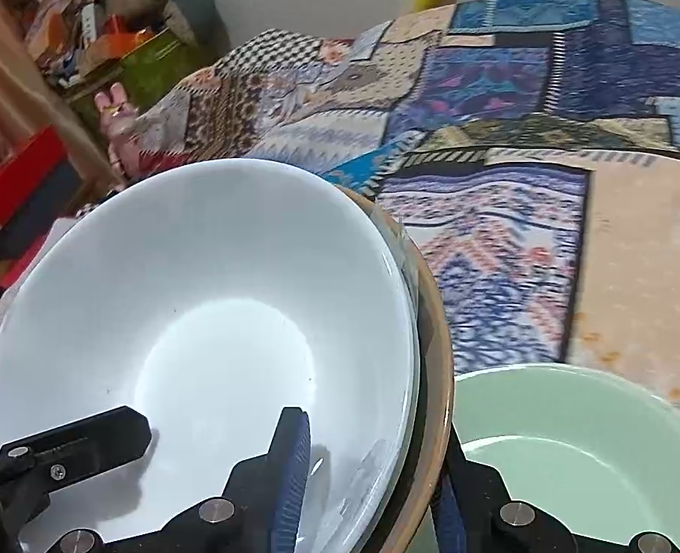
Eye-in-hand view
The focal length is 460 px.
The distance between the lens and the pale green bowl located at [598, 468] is 16.2 centimeters.
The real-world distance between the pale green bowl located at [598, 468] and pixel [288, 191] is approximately 16.5 centimeters.
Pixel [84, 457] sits 12.0 centimeters from the camera.
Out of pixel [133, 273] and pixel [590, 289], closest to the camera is pixel [133, 273].
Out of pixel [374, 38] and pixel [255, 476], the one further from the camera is pixel [374, 38].
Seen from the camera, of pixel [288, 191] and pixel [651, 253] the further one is pixel [651, 253].
